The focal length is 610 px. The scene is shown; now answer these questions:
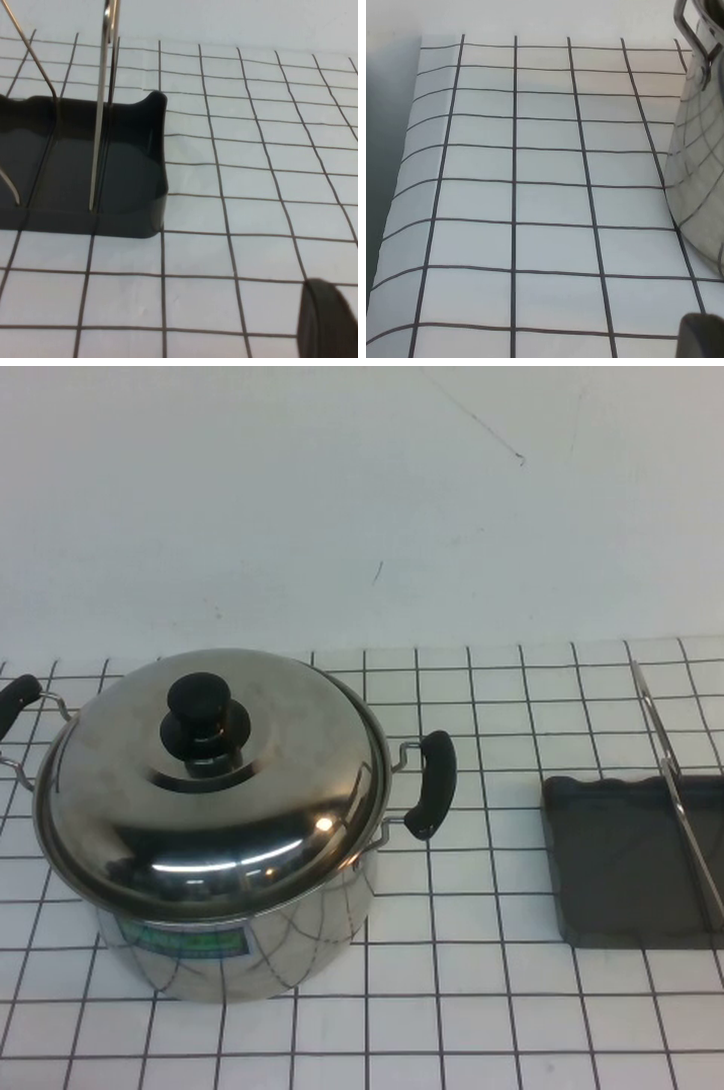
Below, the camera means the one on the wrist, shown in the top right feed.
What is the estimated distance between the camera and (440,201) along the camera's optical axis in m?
0.393

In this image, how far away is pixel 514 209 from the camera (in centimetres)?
39.2

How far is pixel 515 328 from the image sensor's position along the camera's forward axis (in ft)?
1.036

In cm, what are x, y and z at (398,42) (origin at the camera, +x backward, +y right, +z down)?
(-58.7, -14.1, -13.2)

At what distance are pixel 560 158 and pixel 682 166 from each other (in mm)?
99

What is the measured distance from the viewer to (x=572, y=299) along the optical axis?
335mm

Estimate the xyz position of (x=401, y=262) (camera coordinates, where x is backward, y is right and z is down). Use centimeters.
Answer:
(-35.2, -8.5, 4.9)

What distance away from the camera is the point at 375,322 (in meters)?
0.320

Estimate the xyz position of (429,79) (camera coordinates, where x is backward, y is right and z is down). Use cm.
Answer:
(-52.1, -9.9, -8.6)

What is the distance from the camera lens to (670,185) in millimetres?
395

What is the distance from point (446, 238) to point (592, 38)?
0.301 metres

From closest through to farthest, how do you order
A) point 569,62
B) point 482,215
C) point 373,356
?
point 373,356, point 482,215, point 569,62

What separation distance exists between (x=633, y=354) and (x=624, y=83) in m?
0.279

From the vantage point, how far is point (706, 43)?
328mm

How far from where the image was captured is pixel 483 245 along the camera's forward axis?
36.3cm

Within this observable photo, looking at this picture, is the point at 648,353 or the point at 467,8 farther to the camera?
the point at 467,8

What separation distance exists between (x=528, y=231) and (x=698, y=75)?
0.430 ft

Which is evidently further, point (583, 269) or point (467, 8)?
point (467, 8)

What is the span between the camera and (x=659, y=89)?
527mm

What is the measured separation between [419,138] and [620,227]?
0.169 m

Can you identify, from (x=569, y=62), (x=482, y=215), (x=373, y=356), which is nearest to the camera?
(x=373, y=356)

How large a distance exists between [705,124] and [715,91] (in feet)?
0.066

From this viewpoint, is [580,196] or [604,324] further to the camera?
[580,196]
